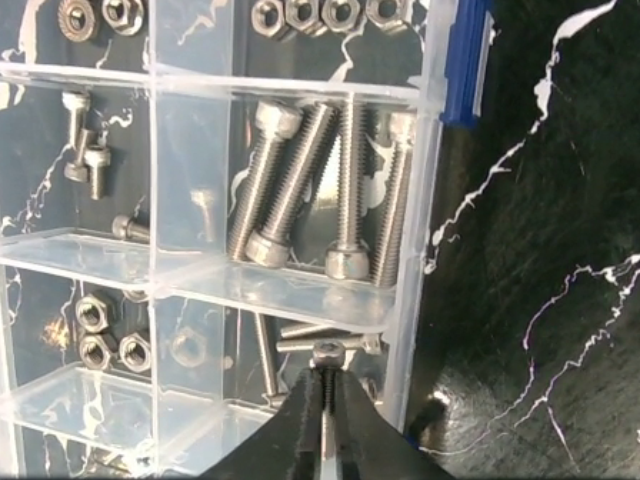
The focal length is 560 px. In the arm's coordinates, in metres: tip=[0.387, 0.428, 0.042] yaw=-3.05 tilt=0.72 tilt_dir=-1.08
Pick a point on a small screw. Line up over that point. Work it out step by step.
Small screw: at (95, 153)
Spot straight below the gripper: (328, 381)
Offset right in the image ≈ -0.085 m
Offset up in the image ≈ 0.062 m
Image right, in the arm's axes = (cos(yaw), sin(yaw)) = (cos(-3.05), sin(-3.05)) = (-0.996, -0.091)
Image up, in the arm's axes = (-sin(yaw), cos(yaw)) = (0.091, -0.996)
Move = offset right × image right + offset up × image up = -0.085 × (-0.996, -0.091) + 0.062 × (0.091, -0.996) = (0.090, -0.054) m
New position = tip + move = (0.387, 0.428) + (0.090, -0.054) = (0.477, 0.374) m
Length of the move = √(0.090² + (-0.054)²) = 0.105 m
Lined up already (within 0.02 m)? 0.105 ≥ 0.02, so no
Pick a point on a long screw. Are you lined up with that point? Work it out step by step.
Long screw: at (383, 275)
Spot straight below the gripper: (328, 381)
Offset right in the image ≈ 0.010 m
Offset up in the image ≈ 0.026 m
Image right, in the arm's axes = (cos(yaw), sin(yaw)) = (cos(-3.05), sin(-3.05)) = (-0.996, -0.091)
Image up, in the arm's axes = (-sin(yaw), cos(yaw)) = (0.091, -0.996)
Move = offset right × image right + offset up × image up = 0.010 × (-0.996, -0.091) + 0.026 × (0.091, -0.996) = (-0.008, -0.027) m
New position = tip + move = (0.387, 0.428) + (-0.008, -0.027) = (0.379, 0.401) m
Length of the move = √((-0.008)² + (-0.027)²) = 0.028 m
Lined up (within 0.02 m)? 0.028 ≥ 0.02, so no
